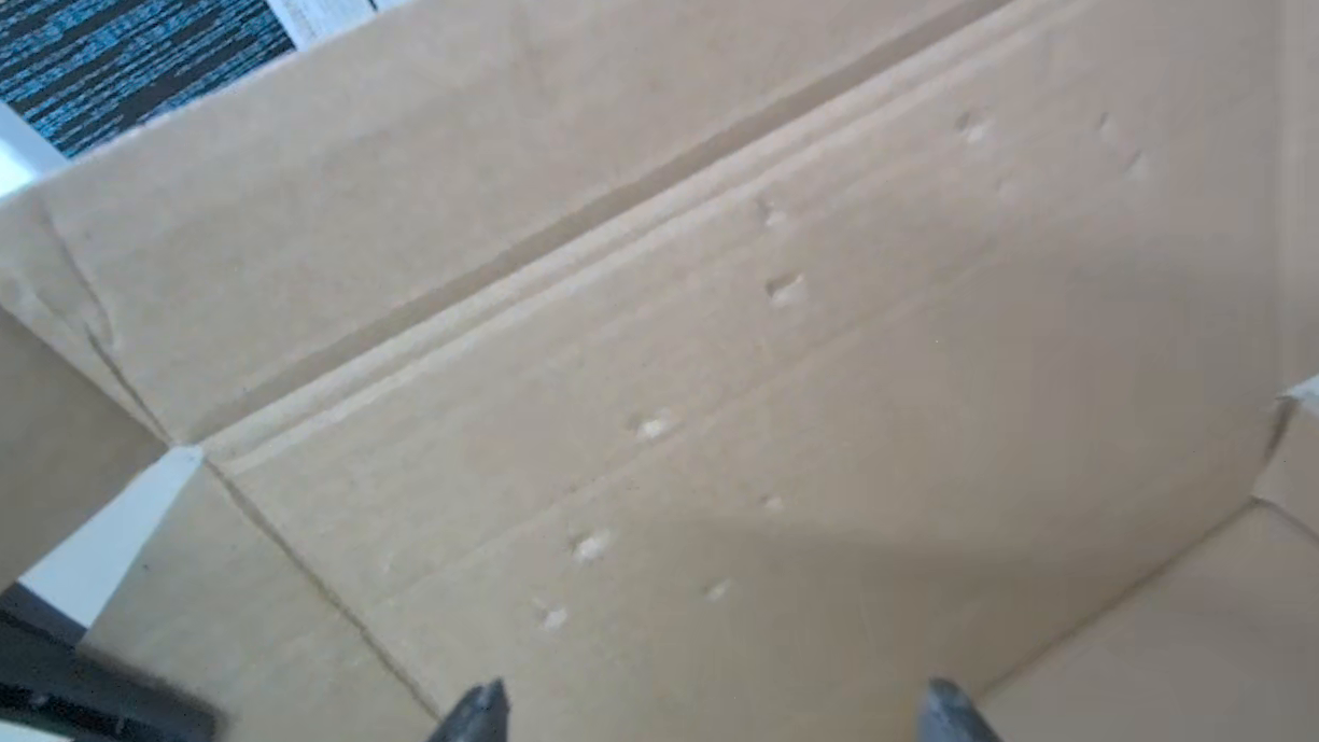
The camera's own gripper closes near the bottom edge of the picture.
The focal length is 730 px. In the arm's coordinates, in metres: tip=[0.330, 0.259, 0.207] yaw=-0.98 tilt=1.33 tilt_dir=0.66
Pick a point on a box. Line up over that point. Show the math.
Box: pixel (725, 320)
Spot straight below the gripper: below the image
Error right in the image: about 0.005 m
Error up in the image: about 0.076 m
Image right, in the arm's axes = (cos(yaw), sin(yaw)) = (cos(-0.98), sin(-0.98)) = (0.557, -0.830)
Image up, in the arm's axes = (-sin(yaw), cos(yaw)) = (0.830, 0.557)
Move = error right * image right + error up * image up = 0.005 * (0.557, -0.830) + 0.076 * (0.830, 0.557) = (0.066, 0.038) m
Target = tip + move = (0.330, 0.259) + (0.066, 0.038) = (0.396, 0.297) m
Length of the move = sqrt(0.066^2 + 0.038^2) = 0.076 m
Lined up before moving (within 0.02 m)? 0.076 >= 0.02, so no
